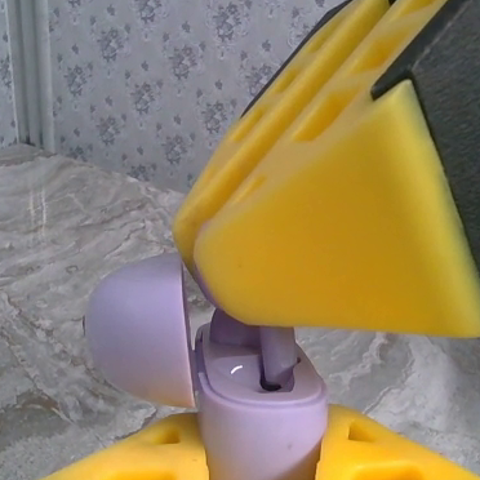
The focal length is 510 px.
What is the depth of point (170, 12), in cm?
68.0
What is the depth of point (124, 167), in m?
0.82
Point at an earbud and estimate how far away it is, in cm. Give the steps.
Pixel: (136, 332)
Edges: (130, 263), (144, 399)
Size in pixels = √((144 - 130)² + (399 - 263)²) = 137 px
Physical size ≈ 2.1 cm
Distance from the camera = focal length × physical size / size in pixels = 510 × 2.1 / 137 = 7.8 cm
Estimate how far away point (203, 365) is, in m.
0.08
